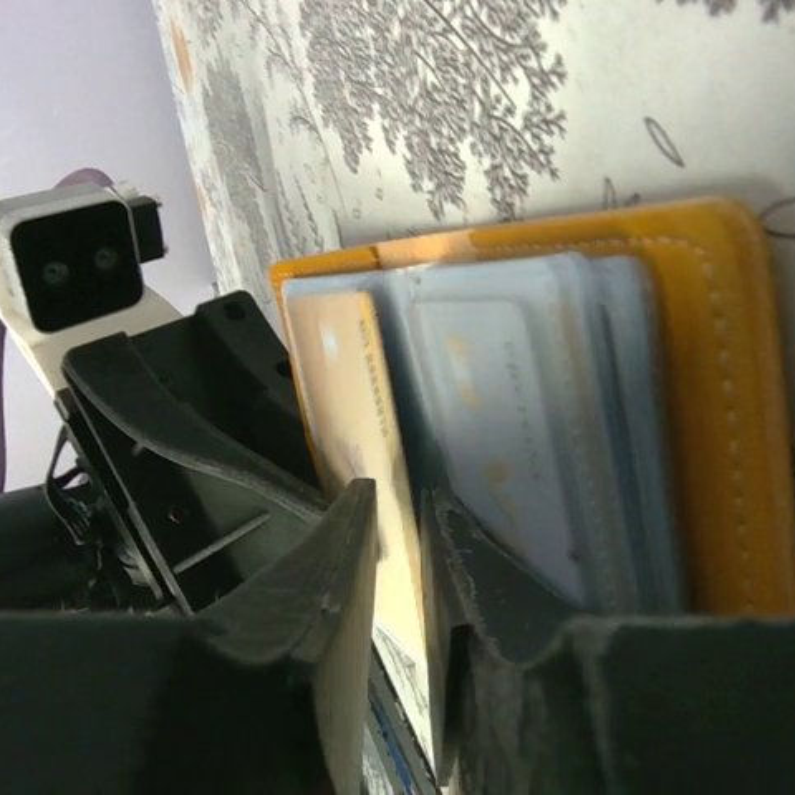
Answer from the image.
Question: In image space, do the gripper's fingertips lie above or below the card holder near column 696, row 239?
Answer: Below.

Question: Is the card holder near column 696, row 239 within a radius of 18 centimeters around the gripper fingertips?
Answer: Yes.

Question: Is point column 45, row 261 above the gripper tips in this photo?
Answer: Yes.

